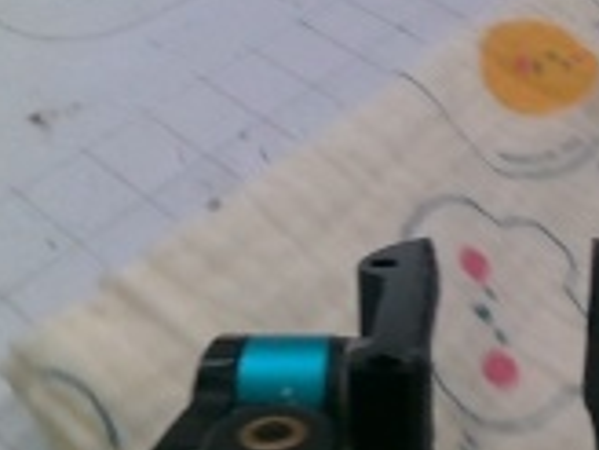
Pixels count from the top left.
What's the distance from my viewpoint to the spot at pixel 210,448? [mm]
69
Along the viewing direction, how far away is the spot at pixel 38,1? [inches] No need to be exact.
10
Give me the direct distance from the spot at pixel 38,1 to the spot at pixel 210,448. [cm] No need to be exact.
22
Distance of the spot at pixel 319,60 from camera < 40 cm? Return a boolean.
true
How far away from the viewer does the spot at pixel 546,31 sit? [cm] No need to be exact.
24
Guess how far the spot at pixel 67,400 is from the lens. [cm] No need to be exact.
15
